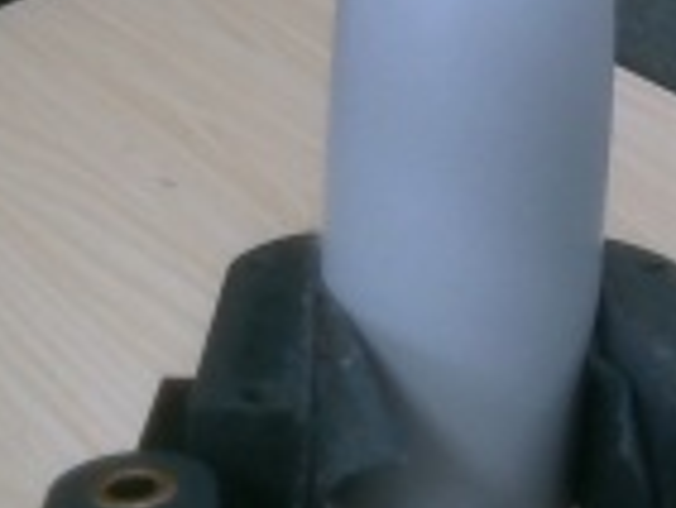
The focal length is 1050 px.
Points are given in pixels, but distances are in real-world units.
From point (553, 409) to point (568, 117) it is 0.025 m.
The distance from the camera to point (395, 246) is 0.086 m.
When point (520, 289) and point (165, 50) are compared by camera distance, the farther is point (165, 50).
Looking at point (2, 227) and point (376, 170), the camera sits closer to point (376, 170).
